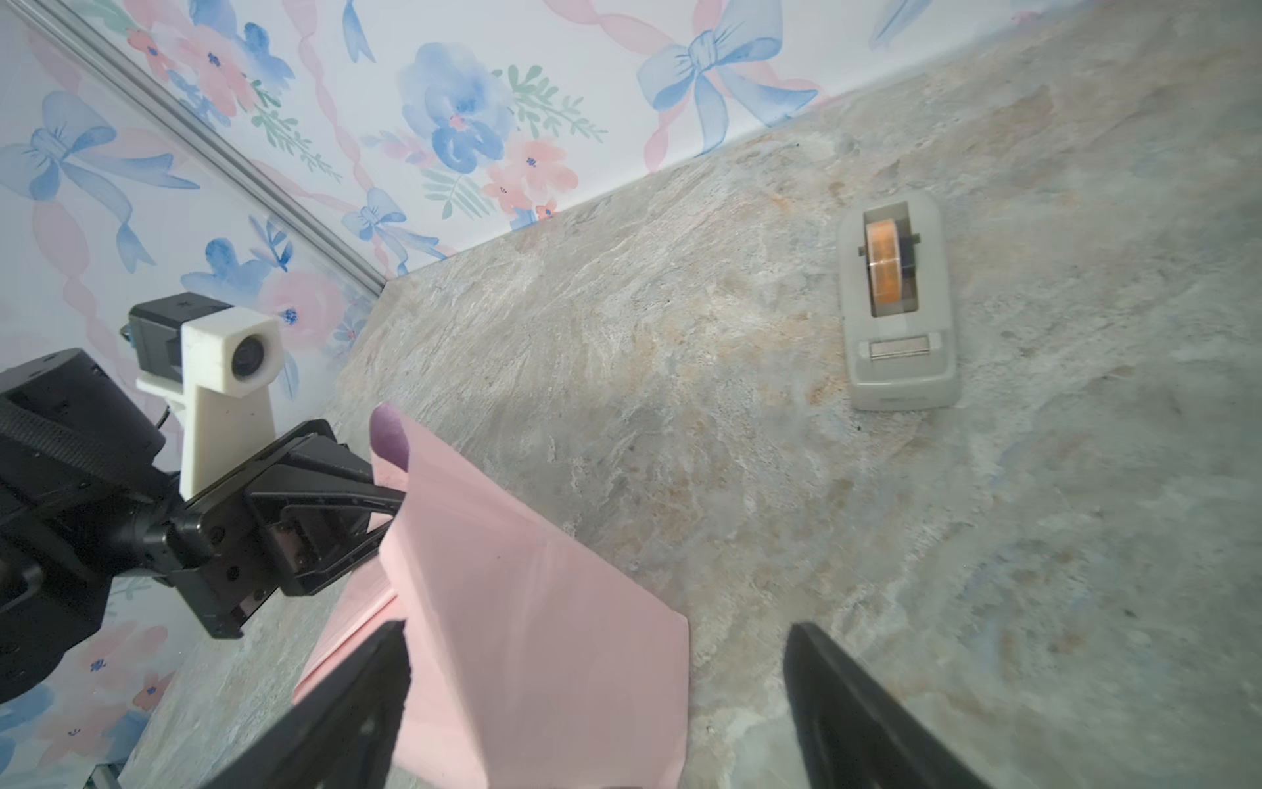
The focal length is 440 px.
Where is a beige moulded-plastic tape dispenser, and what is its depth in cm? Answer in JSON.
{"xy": [896, 288], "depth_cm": 24.7}
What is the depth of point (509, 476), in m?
0.403
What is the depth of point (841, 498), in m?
0.251
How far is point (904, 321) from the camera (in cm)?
24.6
